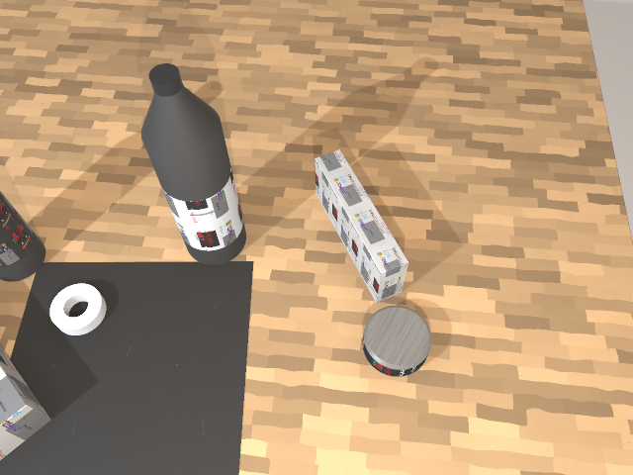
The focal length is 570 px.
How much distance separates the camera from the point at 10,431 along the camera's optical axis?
64.9 centimetres

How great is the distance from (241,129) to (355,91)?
0.207 metres

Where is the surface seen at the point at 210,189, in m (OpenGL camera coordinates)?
(-0.124, 0.056, -0.665)

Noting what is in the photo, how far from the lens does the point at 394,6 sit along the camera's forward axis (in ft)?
3.601

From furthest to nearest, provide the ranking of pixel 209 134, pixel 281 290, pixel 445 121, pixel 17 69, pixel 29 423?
1. pixel 17 69
2. pixel 445 121
3. pixel 281 290
4. pixel 29 423
5. pixel 209 134

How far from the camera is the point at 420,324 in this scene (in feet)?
2.352

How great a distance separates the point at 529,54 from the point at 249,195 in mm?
571

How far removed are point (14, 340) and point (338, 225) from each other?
45.9 cm

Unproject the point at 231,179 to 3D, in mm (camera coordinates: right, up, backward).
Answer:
(-104, 71, -703)

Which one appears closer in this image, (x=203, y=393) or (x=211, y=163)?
(x=211, y=163)

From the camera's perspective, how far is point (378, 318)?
0.722 metres

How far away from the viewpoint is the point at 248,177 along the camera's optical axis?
0.886 meters

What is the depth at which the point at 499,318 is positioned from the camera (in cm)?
75.7

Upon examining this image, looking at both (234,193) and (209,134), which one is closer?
(209,134)

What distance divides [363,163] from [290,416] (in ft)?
1.326

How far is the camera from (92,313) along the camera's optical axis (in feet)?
2.456

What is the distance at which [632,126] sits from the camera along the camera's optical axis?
6.179ft
